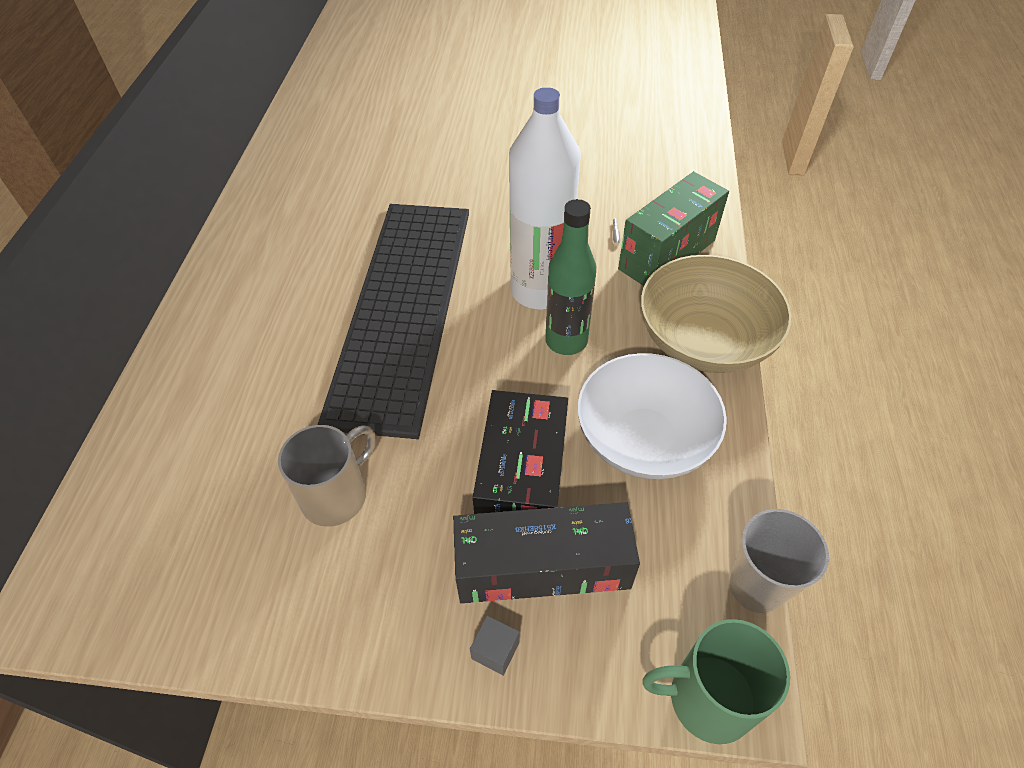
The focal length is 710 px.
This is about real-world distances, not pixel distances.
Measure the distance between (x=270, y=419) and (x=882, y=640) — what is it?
125.6cm

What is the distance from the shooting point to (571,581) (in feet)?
2.461

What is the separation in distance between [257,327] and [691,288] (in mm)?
624

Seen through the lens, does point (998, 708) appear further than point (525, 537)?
Yes

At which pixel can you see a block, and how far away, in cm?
[495, 645], 71.3 cm

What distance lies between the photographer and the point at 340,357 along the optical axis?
965mm

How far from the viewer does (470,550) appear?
28.97 inches

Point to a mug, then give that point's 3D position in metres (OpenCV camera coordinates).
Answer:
(320, 464), at (-0.231, 0.097, 0.860)

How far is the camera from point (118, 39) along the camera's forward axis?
2851 mm

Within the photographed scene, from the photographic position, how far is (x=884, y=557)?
1.528 meters

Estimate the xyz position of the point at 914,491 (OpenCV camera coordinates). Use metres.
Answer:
(0.915, 0.245, 1.621)

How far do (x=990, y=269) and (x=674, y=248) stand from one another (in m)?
1.538

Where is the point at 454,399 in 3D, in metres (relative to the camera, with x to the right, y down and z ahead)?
(-0.076, 0.020, 0.939)

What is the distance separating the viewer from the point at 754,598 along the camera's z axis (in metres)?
0.735

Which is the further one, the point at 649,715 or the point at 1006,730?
the point at 1006,730

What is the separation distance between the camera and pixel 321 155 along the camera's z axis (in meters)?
1.257

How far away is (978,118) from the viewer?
8.157 feet

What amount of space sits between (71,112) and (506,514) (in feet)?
6.021

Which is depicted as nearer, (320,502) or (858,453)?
(320,502)
